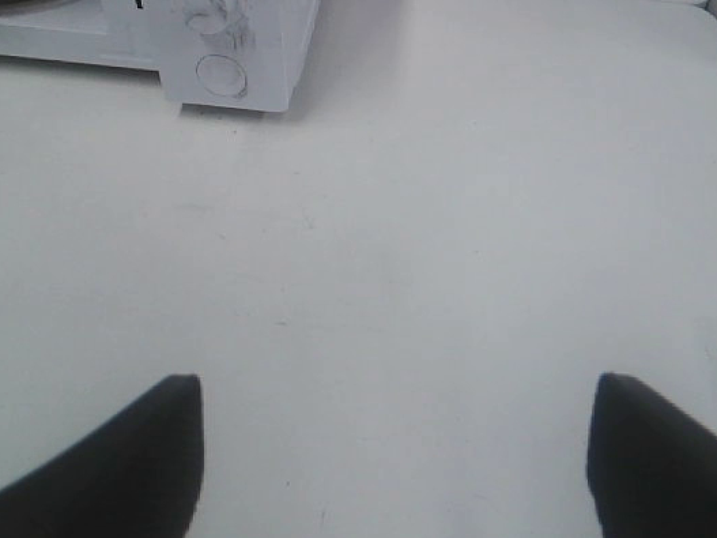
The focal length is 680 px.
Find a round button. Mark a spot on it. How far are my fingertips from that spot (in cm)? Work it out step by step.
Where the fingertips would meet: at (401, 423), depth ≈ 12.0 cm
Round button: at (219, 74), depth ≈ 49.3 cm
Forward = object depth - fingertip depth = 49.3 - 12.0 = 37.3 cm
Right of the fingertips ≈ -13.0 cm
Down from the fingertips ≈ -15.5 cm
Total distance = √(forward² + right² + down²) = √(37.3² + (-13.0)² + (-15.5)²) = 42.4 cm
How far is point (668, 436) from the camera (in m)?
0.095
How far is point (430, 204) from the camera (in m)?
0.489
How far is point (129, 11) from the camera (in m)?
0.459
